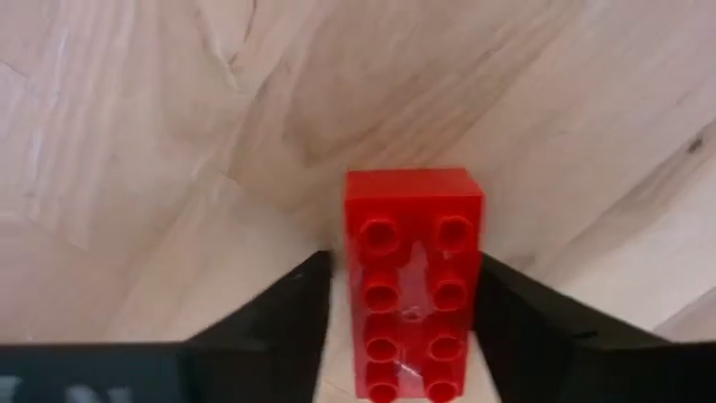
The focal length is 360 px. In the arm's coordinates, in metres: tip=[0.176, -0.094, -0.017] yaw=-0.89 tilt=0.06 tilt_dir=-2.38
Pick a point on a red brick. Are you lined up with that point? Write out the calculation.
Red brick: at (413, 279)
Spot straight below the gripper: (394, 268)
Error right in the image ≈ 0.002 m
Error up in the image ≈ 0.012 m (as if seen from straight overhead; perspective puts the point's pixel below the landing spot)
Image right, in the arm's axes = (cos(yaw), sin(yaw)) = (cos(-0.89), sin(-0.89)) = (0.629, -0.777)
Image up, in the arm's axes = (-sin(yaw), cos(yaw)) = (0.777, 0.629)
Move = error right * image right + error up * image up = 0.002 * (0.629, -0.777) + 0.012 * (0.777, 0.629) = (0.011, 0.006) m
New position = tip + move = (0.176, -0.094) + (0.011, 0.006) = (0.187, -0.088) m
Length of the move = sqrt(0.011^2 + 0.006^2) = 0.013 m
Lined up (within 0.02 m)? 0.013 < 0.02, so yes
